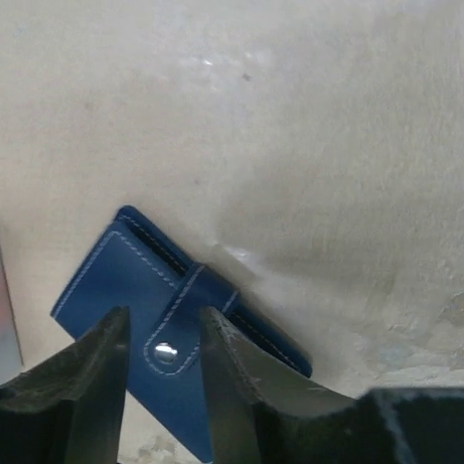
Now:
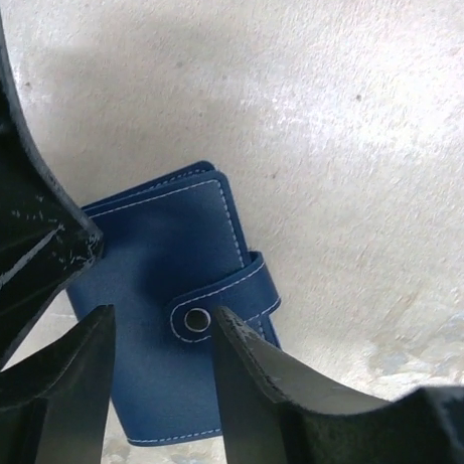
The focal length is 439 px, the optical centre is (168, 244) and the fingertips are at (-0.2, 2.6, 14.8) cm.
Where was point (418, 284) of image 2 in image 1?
[391, 264]
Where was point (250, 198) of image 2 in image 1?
[185, 209]
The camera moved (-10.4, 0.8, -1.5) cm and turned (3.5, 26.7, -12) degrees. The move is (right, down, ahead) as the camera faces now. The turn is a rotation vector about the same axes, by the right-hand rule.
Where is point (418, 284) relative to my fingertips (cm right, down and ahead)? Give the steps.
In image 1: (391, 264)
Lens distortion: small
With the camera's turn undone = (391, 264) rotated by (-3.5, -26.7, 12) degrees = (161, 309)
Shift in x = 161 - 418 = -257 px
Pixels from centre = 161 - 168 = -7 px
Depth = (focal length * move right - pixels from centre * move ahead) / shift = (439 * (-10.4) - (-7) * (-1.5)) / (-257) = (-4565.6 - 10.5) / (-257) = -4576.1 / (-257) = 17.8 cm
Right of the camera ≈ 10.3 cm
Down from the camera ≈ 1.6 cm
Offset = (right, down, depth) - fingertips = (10.3, 1.6, 17.8) - (-0.2, 2.6, 14.8) = (10.5, -1.0, 3.0) cm
Is that point where the fingertips would close? no
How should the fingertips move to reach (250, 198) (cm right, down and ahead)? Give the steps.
In image 1: (185, 209)
Lens distortion: small
With the camera's turn undone = (185, 209) rotated by (-3.5, -26.7, 12) degrees = (-25, 216)
Shift in x = -25 - 250 = -275 px
Pixels from centre = -25 - 168 = -193 px
Depth = (focal length * move right - pixels from centre * move ahead) / shift = (439 * (-10.4) - (-193) * (-1.5)) / (-275) = (-4565.6 - 289.5) / (-275) = -4855.1 / (-275) = 17.7 cm
Right of the camera = (x - centre x) * depth / focal length = (250 - 168) * 17.7 / 439 = 3.3 cm
Down from the camera = (y - centre y) * depth / focal length = (198 - 244) * 17.7 / 439 = -1.9 cm
Offset = (right, down, depth) - fingertips = (3.3, -1.9, 17.7) - (-0.2, 2.6, 14.8) = (3.5, -4.5, 2.9) cm
Is that point where the fingertips would close? no
